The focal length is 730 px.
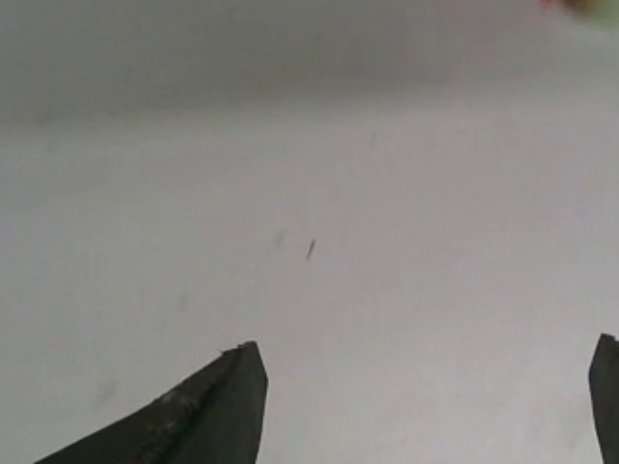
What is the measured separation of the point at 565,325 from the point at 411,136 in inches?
3.34

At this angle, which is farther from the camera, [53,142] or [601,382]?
[53,142]

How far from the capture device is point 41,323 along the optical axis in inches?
10.27

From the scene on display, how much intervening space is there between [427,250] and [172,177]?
8.9 cm

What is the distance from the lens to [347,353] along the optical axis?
0.254 m

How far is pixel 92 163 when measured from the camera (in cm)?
25.0

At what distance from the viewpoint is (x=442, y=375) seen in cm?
25.3

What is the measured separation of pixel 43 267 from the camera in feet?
0.844

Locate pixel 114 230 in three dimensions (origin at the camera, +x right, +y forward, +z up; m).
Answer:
(-0.065, 0.253, 0.001)

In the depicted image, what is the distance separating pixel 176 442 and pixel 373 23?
17.2cm

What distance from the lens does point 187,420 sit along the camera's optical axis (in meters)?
0.104

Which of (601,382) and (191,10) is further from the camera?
(191,10)

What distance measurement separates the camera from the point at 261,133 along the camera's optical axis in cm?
24.4

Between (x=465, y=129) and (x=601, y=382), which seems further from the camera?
(x=465, y=129)

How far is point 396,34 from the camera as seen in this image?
0.772 ft

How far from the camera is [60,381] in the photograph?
0.264m

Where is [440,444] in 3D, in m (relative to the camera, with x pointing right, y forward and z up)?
(0.047, 0.258, -0.076)

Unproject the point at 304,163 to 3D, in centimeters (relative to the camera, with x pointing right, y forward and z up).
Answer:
(-0.1, 24.4, 2.3)

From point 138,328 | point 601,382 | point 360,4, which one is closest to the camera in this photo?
point 601,382

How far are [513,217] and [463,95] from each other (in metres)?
0.044

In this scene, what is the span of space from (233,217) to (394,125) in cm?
6.2

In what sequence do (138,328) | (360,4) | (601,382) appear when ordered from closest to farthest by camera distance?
(601,382)
(360,4)
(138,328)

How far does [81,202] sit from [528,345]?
6.32 inches
